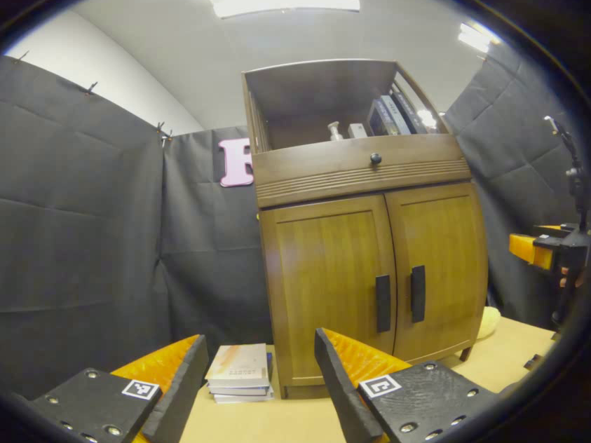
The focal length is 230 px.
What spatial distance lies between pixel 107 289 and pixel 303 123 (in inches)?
49.78

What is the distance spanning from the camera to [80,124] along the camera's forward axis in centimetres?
55.8

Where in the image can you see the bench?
(258,432)

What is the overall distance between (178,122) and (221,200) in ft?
6.184

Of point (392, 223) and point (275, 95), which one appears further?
point (275, 95)

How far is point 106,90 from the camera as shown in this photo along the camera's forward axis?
40.03 inches

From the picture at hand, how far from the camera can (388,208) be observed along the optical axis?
55.0 centimetres

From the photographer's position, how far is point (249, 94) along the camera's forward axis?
0.717 metres

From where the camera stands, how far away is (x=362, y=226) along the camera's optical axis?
0.548m

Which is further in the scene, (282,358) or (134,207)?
(134,207)

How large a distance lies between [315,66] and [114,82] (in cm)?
179.5

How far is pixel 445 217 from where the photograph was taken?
0.535 m

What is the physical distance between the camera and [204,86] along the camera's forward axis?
7.304 ft

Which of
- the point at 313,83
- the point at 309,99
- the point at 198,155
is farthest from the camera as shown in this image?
the point at 198,155

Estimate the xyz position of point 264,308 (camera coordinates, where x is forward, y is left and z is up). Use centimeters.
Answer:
(111.1, 15.1, -53.2)

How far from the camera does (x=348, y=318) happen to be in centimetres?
51.2

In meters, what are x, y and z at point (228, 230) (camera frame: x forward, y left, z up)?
(1.186, 0.363, -0.055)

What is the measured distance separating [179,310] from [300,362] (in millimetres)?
804
